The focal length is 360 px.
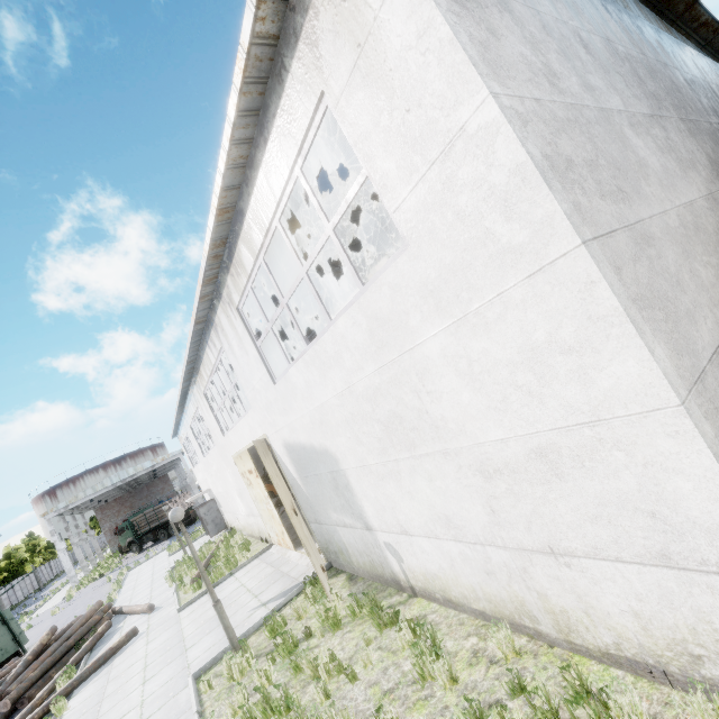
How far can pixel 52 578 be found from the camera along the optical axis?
247 ft

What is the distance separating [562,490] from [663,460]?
0.98m

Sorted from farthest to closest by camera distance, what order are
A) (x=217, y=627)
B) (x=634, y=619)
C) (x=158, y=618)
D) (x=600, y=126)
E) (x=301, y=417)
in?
(x=158, y=618), (x=217, y=627), (x=301, y=417), (x=600, y=126), (x=634, y=619)

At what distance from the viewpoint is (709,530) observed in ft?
8.72

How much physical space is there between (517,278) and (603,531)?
247cm

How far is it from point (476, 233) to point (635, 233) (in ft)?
4.61

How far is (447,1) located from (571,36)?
2.60 m

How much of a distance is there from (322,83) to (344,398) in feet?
14.2

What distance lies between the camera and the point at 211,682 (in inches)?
279

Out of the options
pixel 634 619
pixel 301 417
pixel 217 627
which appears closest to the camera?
pixel 634 619

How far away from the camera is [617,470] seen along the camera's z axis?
302 centimetres

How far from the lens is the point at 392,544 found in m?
6.64

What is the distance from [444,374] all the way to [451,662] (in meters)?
3.64

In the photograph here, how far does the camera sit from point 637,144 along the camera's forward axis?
4.22 m

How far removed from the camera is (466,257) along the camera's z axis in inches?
135

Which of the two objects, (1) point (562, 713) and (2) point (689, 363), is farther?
(1) point (562, 713)

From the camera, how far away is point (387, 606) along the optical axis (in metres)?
6.81

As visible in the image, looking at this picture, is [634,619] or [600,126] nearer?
[634,619]

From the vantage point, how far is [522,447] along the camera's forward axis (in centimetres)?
368

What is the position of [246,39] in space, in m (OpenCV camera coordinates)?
(-1.32, -3.72, 4.19)

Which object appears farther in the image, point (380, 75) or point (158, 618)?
point (158, 618)

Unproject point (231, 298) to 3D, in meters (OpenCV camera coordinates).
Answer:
(-3.07, -1.47, 8.66)

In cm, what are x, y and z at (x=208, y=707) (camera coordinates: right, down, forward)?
(-278, 639, 661)
